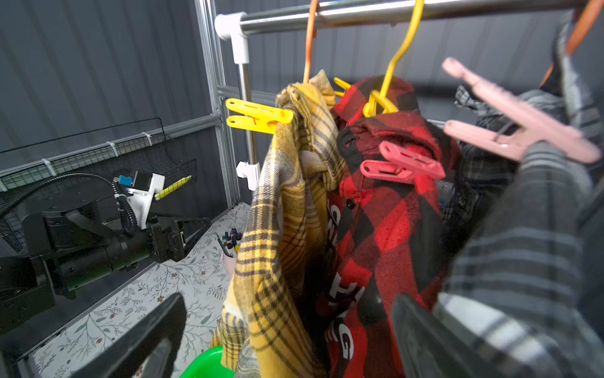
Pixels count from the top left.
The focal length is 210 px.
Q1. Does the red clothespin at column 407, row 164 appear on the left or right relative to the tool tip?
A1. Right

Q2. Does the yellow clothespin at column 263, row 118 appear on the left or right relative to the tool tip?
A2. Left

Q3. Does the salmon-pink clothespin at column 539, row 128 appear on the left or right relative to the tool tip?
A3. Right

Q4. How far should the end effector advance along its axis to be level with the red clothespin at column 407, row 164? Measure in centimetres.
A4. ~7.0 centimetres

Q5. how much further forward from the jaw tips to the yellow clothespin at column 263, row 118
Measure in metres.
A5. ~0.124 metres

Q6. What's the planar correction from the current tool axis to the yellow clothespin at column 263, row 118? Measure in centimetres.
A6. 2.7 centimetres left, 5.4 centimetres up

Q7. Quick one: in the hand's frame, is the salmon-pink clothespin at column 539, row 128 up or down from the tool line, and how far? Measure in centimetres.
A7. 6.4 centimetres up

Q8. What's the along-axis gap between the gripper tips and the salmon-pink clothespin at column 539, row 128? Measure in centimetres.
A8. ~4.8 centimetres

